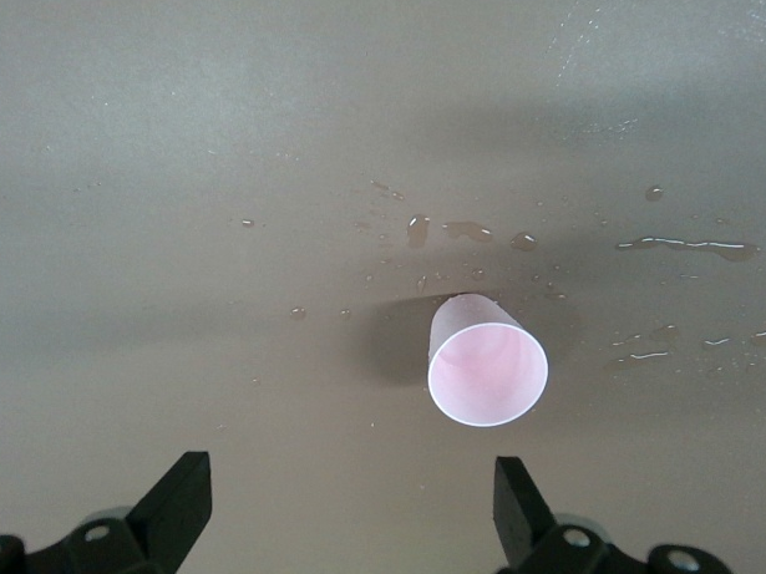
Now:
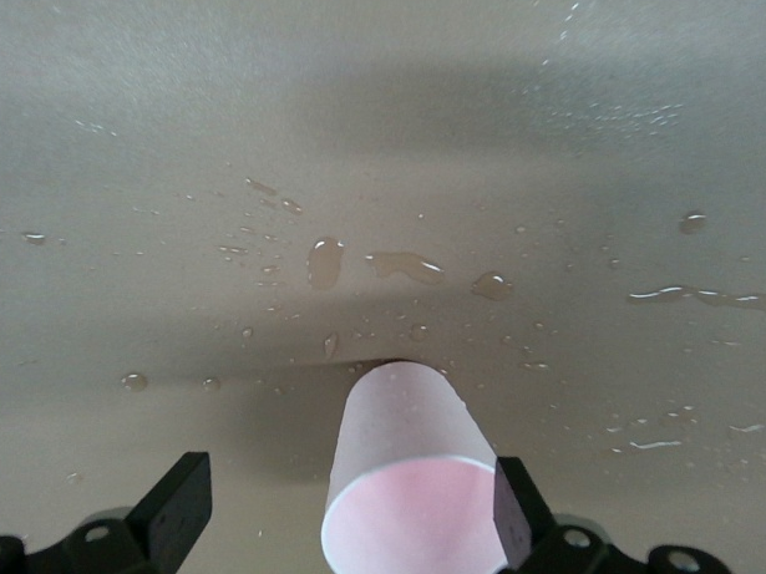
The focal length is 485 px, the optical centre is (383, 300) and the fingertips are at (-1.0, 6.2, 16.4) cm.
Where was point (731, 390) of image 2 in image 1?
[700, 312]
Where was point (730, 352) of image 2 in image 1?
[695, 284]
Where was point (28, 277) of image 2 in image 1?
[242, 247]
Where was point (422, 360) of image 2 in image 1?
[481, 293]
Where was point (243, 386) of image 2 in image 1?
[365, 315]
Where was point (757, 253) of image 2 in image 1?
[703, 212]
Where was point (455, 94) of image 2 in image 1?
[494, 123]
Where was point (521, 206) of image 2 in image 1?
[539, 188]
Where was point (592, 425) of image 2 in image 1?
[601, 340]
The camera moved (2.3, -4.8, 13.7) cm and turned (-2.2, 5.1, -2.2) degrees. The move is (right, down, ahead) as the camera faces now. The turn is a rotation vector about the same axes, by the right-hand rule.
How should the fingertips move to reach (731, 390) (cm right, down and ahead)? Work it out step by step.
Same point in image 1: (700, 312)
Lens distortion: small
With the camera's turn undone = (700, 312) rotated by (2.2, -5.1, 2.2) degrees = (641, 304)
Disparity in x = 641 - 731 = -90 px
Pixels from centre = 641 - 383 = 258 px
Depth = (focal length * move right - pixels from centre * move ahead) / disparity = (485 * 2.3 - 258 * 13.7) / (-90) = (1115.5 - 3534.6) / (-90) = -2419.1 / (-90) = 26.9 cm
Right of the camera ~ 19.6 cm
Down from the camera ~ 5.0 cm
Offset = (right, down, depth) - fingertips = (19.6, 5.0, 26.9) - (-1.0, 6.2, 16.4) = (20.6, -1.2, 10.5) cm
Between the fingers? no
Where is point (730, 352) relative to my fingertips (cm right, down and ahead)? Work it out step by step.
Same point in image 1: (695, 284)
Lens distortion: small
With the camera's turn undone = (695, 284) rotated by (2.2, -5.1, 2.2) degrees = (638, 277)
Disparity in x = 638 - 730 = -92 px
Pixels from centre = 638 - 383 = 255 px
Depth = (focal length * move right - pixels from centre * move ahead) / disparity = (485 * 2.3 - 255 * 13.7) / (-92) = (1115.5 - 3493.5) / (-92) = -2378 / (-92) = 25.8 cm
Right of the camera ~ 18.7 cm
Down from the camera ~ 2.8 cm
Offset = (right, down, depth) - fingertips = (18.7, 2.8, 25.8) - (-1.0, 6.2, 16.4) = (19.7, -3.4, 9.4) cm
Between the fingers? no
